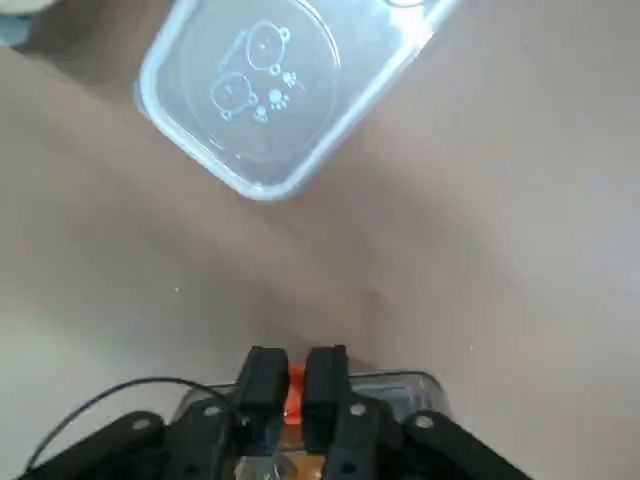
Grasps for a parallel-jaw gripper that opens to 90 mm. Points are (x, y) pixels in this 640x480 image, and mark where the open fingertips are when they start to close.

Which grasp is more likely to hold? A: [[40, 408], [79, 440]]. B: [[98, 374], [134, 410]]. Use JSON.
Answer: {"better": "A", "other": "slips"}

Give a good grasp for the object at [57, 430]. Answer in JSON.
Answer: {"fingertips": [[65, 400], [90, 418]]}

